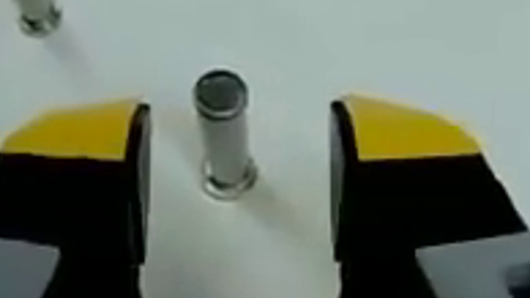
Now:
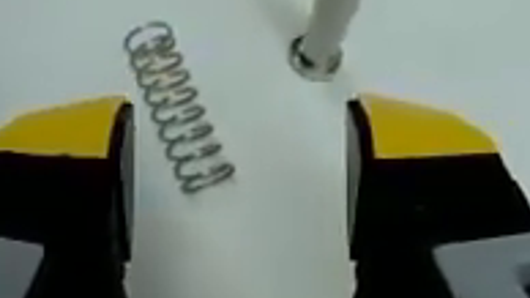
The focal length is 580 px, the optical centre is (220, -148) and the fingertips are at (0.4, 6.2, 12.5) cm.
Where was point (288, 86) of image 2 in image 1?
[203, 207]
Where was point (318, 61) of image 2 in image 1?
[230, 180]
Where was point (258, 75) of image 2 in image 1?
[167, 202]
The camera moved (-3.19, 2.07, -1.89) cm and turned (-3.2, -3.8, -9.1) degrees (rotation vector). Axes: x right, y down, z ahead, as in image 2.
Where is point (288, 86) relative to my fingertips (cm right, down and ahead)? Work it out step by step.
Match in image 1: (203, 207)
Lens distortion: too large to triangulate
Depth ≈ 16.5 cm
Right of the camera ≈ 2.1 cm
Down from the camera ≈ 7.1 cm
Offset = (right, down, depth) - fingertips = (2.1, 7.1, 16.5) - (0.4, 6.2, 12.5) = (1.7, 0.9, 4.0) cm
Is that point where the fingertips would close? no
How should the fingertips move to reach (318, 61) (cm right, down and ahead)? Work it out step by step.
Match in image 1: (230, 180)
Lens distortion: too large to triangulate
Depth ≈ 16.7 cm
Right of the camera ≈ 3.0 cm
Down from the camera ≈ 6.4 cm
Offset = (right, down, depth) - fingertips = (3.0, 6.4, 16.7) - (0.4, 6.2, 12.5) = (2.6, 0.2, 4.2) cm
Is that point where the fingertips would close? no
